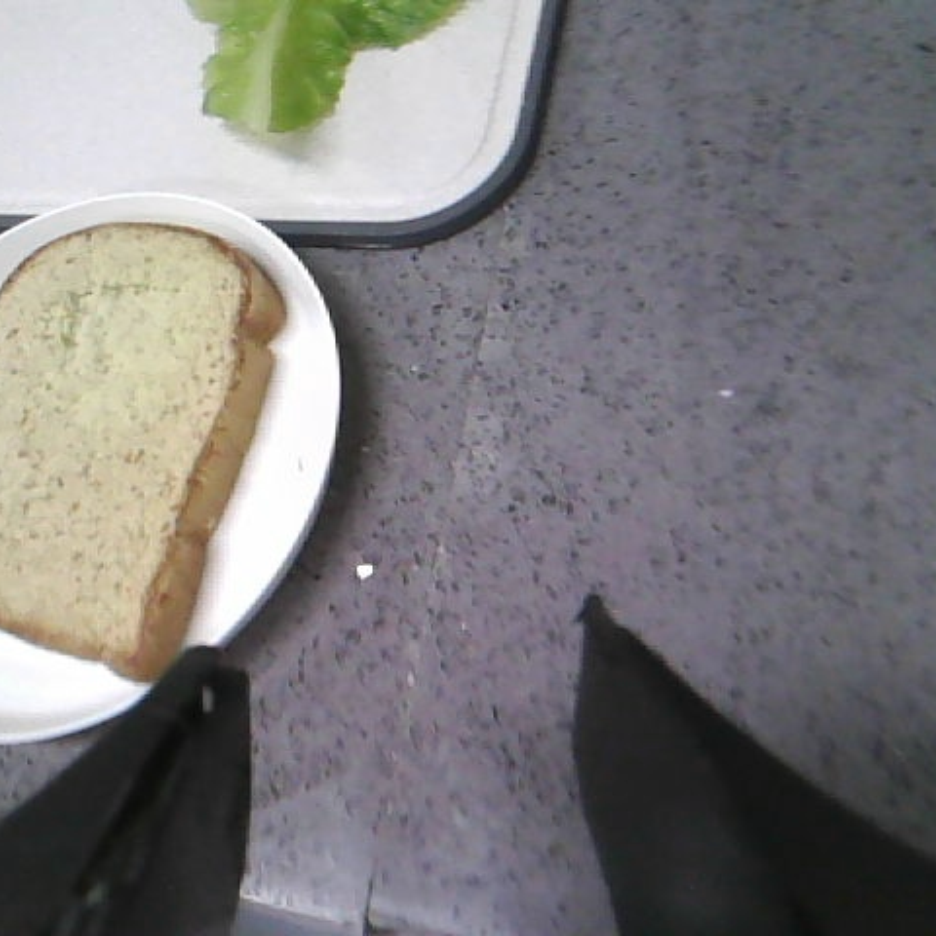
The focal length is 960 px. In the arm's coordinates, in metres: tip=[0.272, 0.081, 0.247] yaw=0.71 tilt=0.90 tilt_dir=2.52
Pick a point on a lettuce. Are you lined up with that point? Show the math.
Lettuce: at (273, 73)
Spot straight below the gripper: (574, 841)
Offset right in the image ≈ -0.072 m
Offset up in the image ≈ 0.246 m
Image right, in the arm's axes = (cos(yaw), sin(yaw)) = (cos(0.71), sin(0.71)) = (0.758, 0.652)
Image up, in the arm's axes = (-sin(yaw), cos(yaw)) = (-0.652, 0.758)
Move = offset right * image right + offset up * image up = -0.072 * (0.758, 0.652) + 0.246 * (-0.652, 0.758) = (-0.215, 0.140) m
Goal = tip + move = (0.272, 0.081) + (-0.215, 0.140) = (0.057, 0.221) m
Distance to move = sqrt((-0.215)^2 + 0.140^2) = 0.257 m
Lined up (within 0.02 m)? 0.257 >= 0.02, so no
